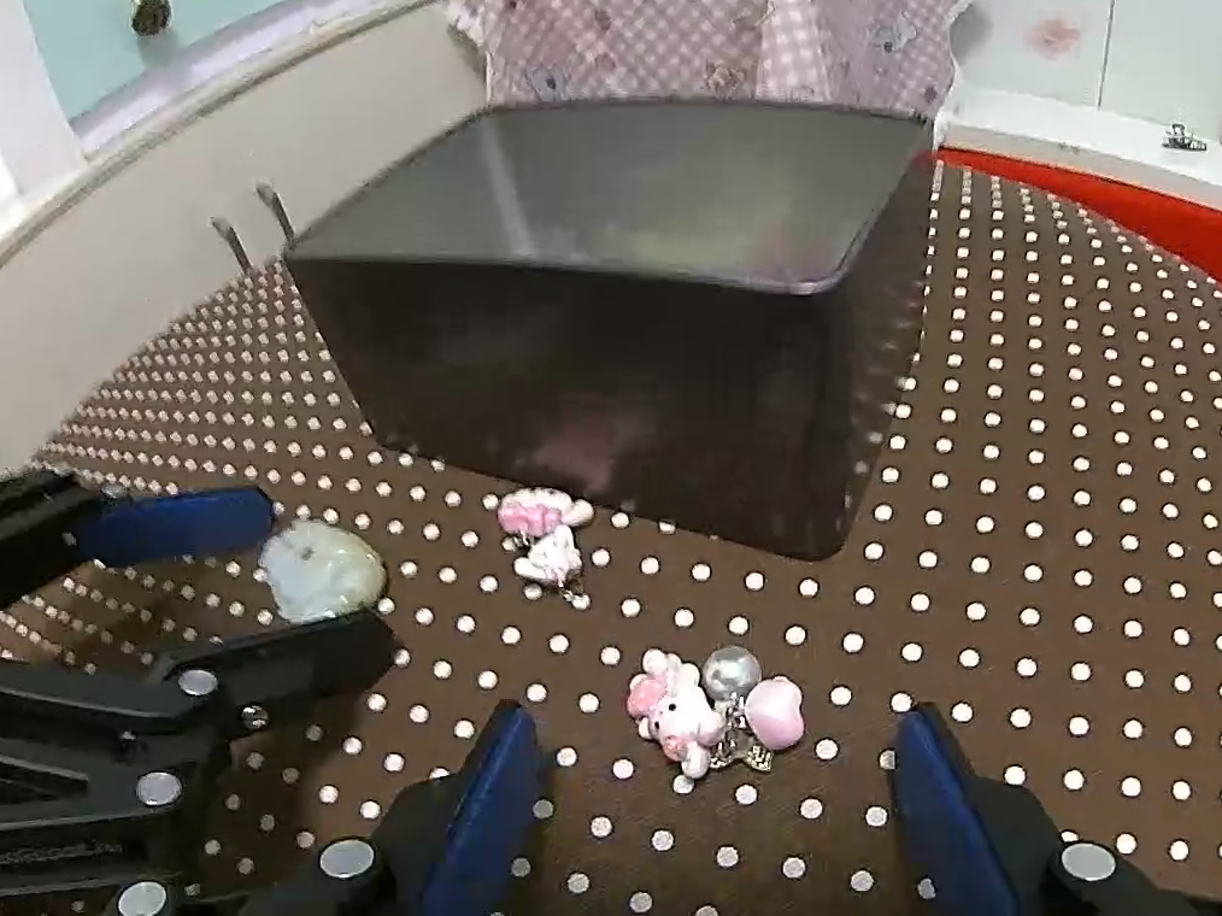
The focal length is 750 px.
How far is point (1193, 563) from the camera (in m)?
0.15
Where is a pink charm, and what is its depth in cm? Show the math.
Pixel: (773, 710)
Opposite edges: (770, 678), (777, 750)
Size in pixels = sqrt((777 - 770)**2 + (750 - 678)**2) = 72 px
True size ~ 1.3 cm
Depth = focal length * true size / size in pixels = 750 * 1.3 / 72 = 13.5 cm
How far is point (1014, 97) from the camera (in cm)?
121.4
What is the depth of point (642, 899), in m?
0.12
